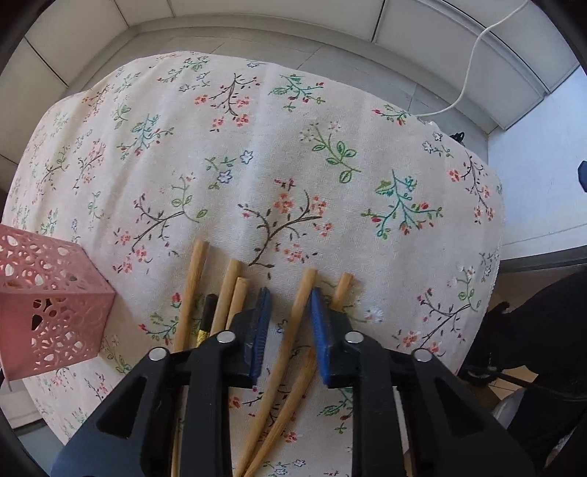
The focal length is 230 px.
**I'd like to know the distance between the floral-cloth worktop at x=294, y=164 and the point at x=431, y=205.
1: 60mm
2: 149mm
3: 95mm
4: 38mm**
3

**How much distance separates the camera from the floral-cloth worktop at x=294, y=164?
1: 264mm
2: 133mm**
2

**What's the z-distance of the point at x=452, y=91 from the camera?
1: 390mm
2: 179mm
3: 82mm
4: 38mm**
1

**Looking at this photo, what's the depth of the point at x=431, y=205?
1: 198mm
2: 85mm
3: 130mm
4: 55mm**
3

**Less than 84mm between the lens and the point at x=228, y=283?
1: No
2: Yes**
1

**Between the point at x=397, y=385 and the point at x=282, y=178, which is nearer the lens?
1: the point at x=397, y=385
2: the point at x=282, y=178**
1

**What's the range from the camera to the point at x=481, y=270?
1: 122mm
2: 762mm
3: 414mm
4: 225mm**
1

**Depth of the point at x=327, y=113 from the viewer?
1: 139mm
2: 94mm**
1

